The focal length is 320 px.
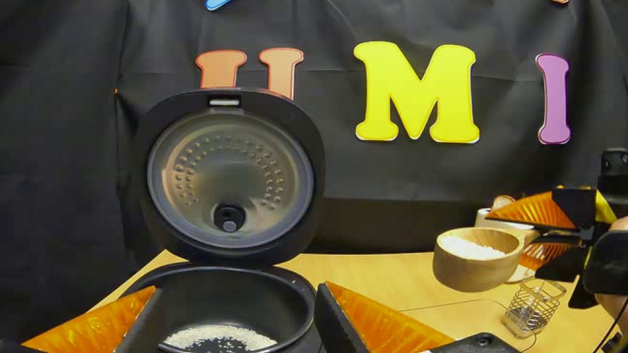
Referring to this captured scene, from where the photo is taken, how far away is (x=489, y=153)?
0.708m

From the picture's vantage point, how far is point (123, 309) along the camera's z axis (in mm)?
104

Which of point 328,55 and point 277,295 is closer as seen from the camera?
point 277,295

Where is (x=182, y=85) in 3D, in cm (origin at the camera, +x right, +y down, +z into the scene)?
(-36.0, -29.2, 76.8)

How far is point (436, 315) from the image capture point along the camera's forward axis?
1.529 feet

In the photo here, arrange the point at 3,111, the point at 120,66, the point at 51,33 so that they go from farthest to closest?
the point at 120,66 → the point at 51,33 → the point at 3,111

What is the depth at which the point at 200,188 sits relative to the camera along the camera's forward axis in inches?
13.04

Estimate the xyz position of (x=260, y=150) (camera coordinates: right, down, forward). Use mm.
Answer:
(-56, -31, 317)

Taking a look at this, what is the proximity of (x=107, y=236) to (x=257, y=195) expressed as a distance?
2.372 feet

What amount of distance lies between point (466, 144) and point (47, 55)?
3.778ft

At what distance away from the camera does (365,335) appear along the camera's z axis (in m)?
0.102

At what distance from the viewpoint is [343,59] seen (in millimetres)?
741

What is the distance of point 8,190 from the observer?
1.622ft

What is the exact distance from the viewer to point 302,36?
2.454 feet

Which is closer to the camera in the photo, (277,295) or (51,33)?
(277,295)

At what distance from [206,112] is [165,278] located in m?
0.211

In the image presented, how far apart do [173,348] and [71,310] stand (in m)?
0.837

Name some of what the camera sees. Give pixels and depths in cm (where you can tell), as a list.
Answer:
- wooden bowl [476, 259]
- wooden table [394, 275]: 65.3 cm
- rice cooker [228, 352]
- wire holder [533, 306]
